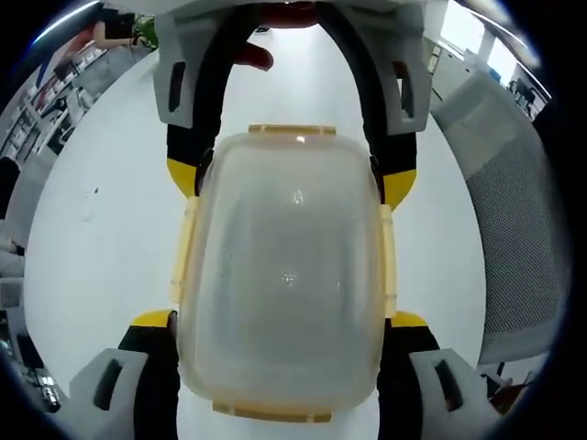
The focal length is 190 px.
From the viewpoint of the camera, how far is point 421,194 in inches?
7.25

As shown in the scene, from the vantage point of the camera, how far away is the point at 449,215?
0.569ft

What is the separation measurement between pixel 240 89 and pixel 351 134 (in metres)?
0.201

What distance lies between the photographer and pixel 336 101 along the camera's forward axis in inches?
9.69

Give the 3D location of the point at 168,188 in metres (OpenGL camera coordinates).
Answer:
(-0.139, 0.039, -0.195)

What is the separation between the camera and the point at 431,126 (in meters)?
0.236

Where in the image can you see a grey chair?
(514, 211)

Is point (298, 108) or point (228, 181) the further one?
point (298, 108)

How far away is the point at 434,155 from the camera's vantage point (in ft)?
0.686

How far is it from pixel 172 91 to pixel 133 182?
21.0 cm

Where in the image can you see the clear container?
[286, 275]

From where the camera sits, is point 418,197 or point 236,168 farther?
point 418,197

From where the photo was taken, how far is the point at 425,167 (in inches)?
7.87

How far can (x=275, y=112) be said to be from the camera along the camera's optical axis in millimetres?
235

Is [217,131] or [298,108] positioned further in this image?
[298,108]

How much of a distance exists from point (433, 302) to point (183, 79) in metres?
0.253

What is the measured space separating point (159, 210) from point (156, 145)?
122 millimetres

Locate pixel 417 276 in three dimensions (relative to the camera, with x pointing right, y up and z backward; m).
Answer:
(0.125, -0.052, -0.151)

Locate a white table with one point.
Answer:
(101, 229)

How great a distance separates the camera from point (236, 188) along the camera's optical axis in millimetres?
152
